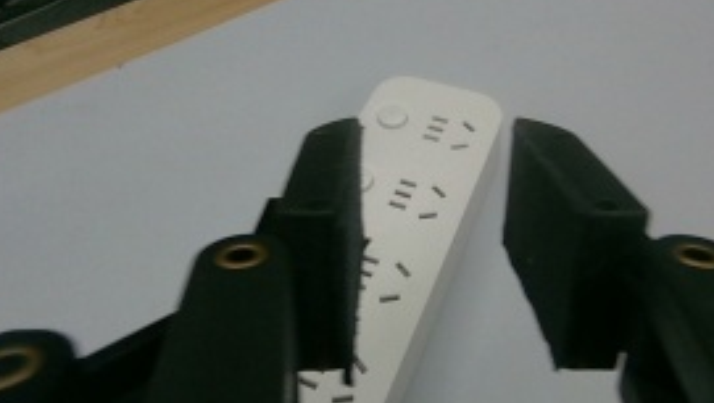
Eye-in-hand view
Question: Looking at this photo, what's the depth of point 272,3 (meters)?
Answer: Approximately 0.407 m.

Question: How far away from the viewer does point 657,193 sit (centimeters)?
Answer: 27.8 cm from the camera.

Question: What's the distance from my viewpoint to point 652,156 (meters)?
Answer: Depth: 0.293 m.

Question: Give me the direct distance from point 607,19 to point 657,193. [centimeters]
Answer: Looks like 14.6 cm.

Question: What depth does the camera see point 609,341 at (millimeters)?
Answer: About 82 mm.

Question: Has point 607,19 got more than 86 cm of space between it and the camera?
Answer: Nope.

